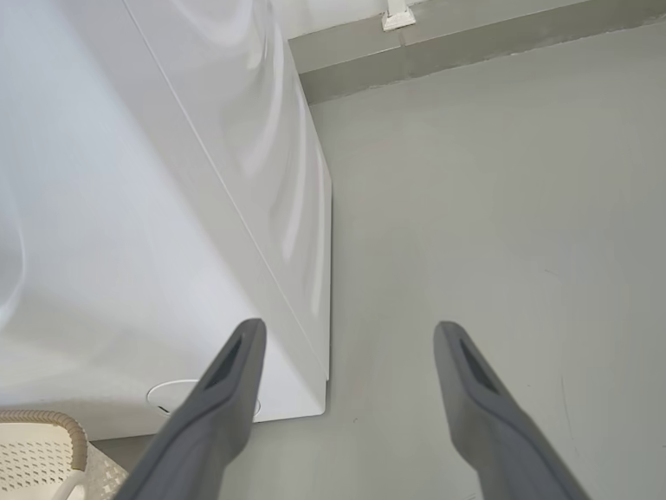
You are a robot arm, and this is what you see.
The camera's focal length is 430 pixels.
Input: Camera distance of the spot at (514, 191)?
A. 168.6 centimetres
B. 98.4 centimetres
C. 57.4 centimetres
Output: C. 57.4 centimetres
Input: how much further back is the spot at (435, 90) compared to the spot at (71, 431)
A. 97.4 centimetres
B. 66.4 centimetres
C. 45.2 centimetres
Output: C. 45.2 centimetres
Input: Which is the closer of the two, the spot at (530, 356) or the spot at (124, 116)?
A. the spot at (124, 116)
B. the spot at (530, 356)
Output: A. the spot at (124, 116)
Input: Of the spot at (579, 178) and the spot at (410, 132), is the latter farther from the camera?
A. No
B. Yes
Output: B. Yes
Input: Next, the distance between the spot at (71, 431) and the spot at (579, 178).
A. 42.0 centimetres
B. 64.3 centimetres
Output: B. 64.3 centimetres
